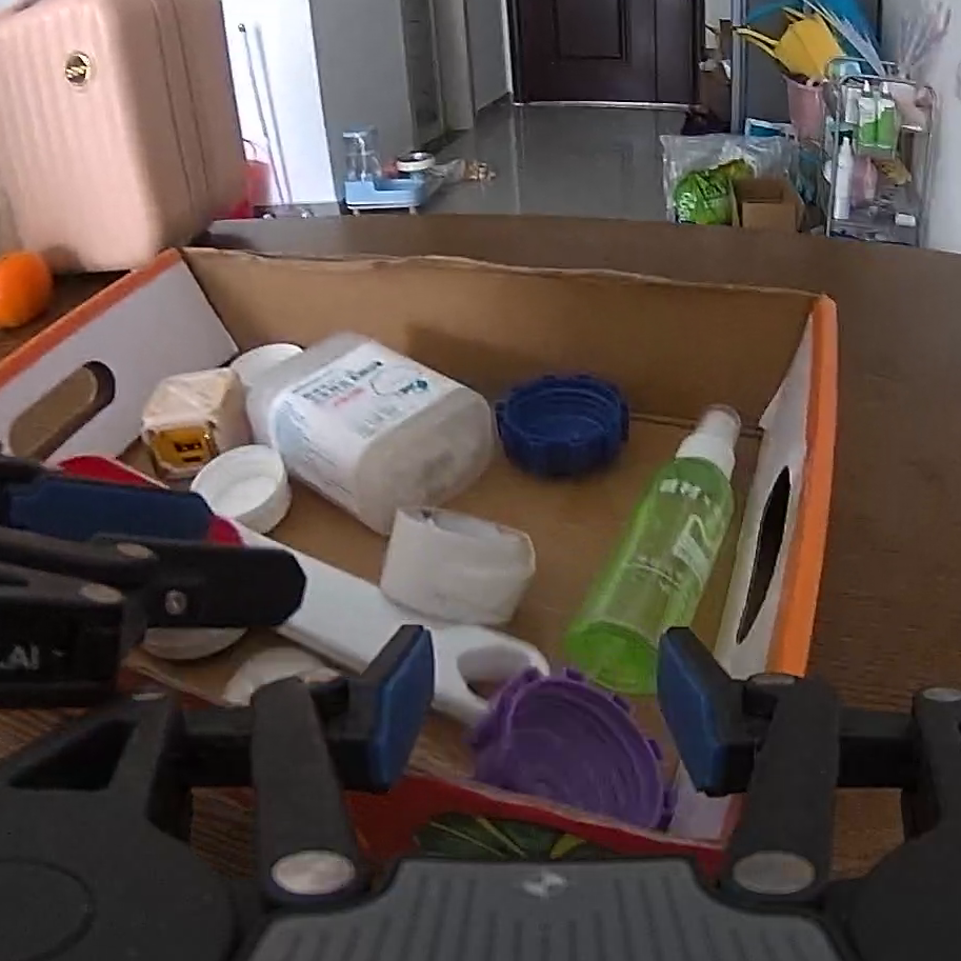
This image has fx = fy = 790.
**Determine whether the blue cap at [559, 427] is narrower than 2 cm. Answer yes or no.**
No.

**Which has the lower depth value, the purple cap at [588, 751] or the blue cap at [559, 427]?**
The purple cap.

